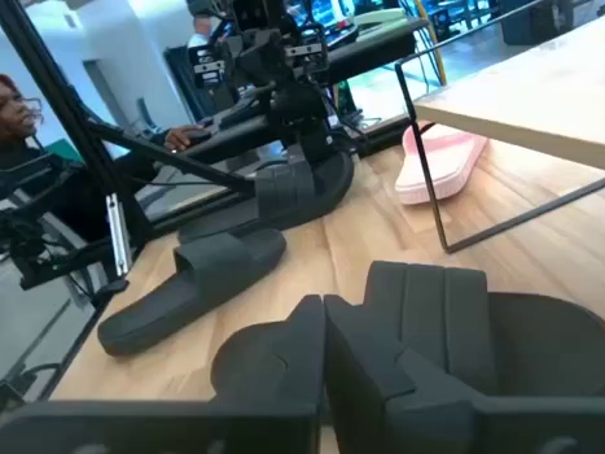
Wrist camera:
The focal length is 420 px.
How far in the gripper's pointing direction does the black slide at <222, 263> lie beyond the fingertips in m? 0.337
How far to the side of the end effector does the black slide at <222, 263> lie in m? Use signs: + is left. 0.085
